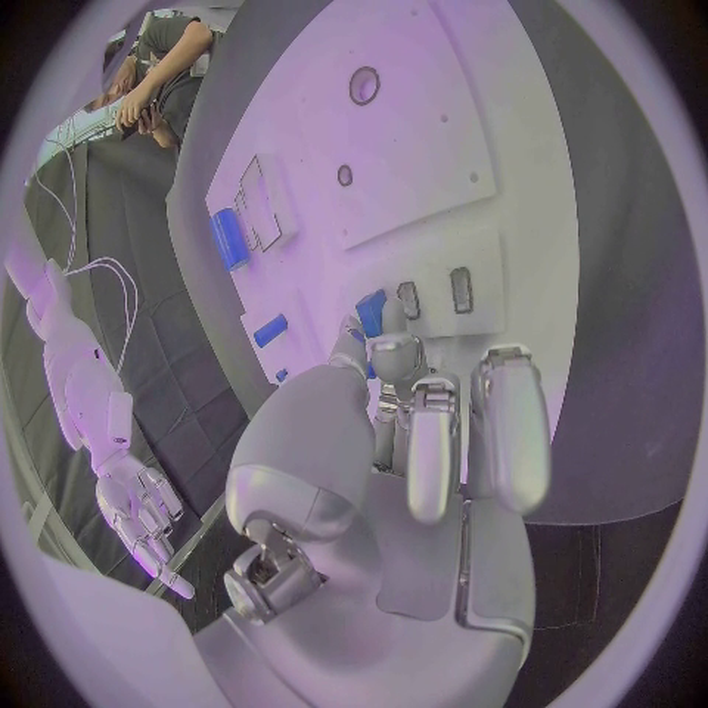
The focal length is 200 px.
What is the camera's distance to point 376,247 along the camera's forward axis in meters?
0.13

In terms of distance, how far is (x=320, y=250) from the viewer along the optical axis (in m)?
0.16

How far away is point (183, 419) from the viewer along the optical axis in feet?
2.51

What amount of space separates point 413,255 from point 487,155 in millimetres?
66

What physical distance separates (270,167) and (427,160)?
133 millimetres

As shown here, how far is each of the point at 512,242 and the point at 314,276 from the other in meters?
0.16

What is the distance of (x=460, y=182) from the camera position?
84 mm

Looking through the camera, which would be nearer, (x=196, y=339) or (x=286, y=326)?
(x=286, y=326)

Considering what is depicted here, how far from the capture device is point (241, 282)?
0.876ft

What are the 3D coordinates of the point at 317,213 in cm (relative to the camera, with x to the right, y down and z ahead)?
(-3.2, -9.3, 14.7)

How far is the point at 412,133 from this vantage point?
0.08m

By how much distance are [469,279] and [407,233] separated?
45 millimetres

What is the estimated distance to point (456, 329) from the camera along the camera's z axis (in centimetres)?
12.4

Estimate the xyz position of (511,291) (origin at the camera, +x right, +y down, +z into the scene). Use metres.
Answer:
(0.092, -0.031, 0.097)

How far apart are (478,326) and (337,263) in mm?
115

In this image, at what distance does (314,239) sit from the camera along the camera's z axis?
0.16 meters

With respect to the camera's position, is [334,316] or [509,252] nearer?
[509,252]

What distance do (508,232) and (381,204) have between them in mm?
78

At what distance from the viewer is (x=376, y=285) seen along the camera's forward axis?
145 millimetres

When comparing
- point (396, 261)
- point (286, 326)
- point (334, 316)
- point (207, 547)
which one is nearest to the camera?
point (396, 261)

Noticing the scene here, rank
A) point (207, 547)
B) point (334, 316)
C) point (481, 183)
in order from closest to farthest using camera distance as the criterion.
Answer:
point (481, 183)
point (334, 316)
point (207, 547)

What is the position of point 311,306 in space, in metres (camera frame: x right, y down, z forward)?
(-0.046, -0.040, 0.198)
